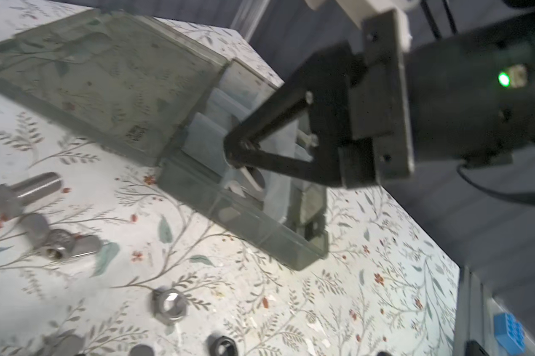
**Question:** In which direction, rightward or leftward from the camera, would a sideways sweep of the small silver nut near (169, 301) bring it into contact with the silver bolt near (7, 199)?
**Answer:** leftward

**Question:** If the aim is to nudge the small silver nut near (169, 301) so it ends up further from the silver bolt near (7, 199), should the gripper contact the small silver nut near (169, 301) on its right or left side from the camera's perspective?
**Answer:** left

